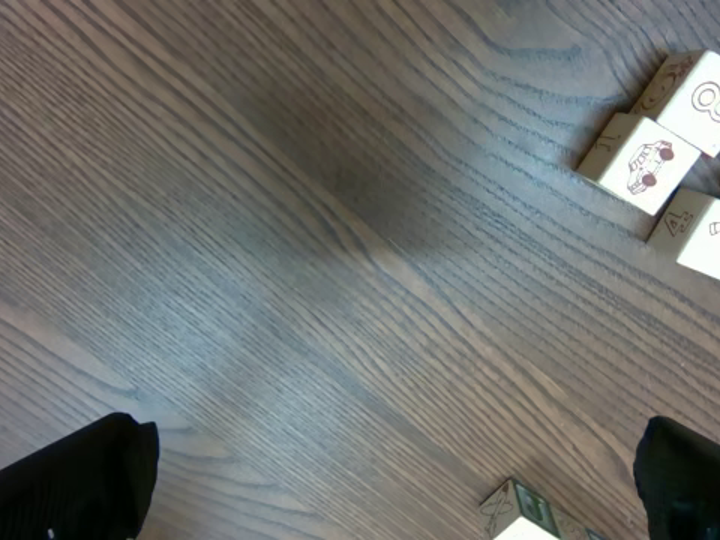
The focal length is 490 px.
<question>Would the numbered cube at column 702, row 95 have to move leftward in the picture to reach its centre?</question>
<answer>yes</answer>
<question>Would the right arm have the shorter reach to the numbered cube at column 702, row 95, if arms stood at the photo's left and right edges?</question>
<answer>yes</answer>
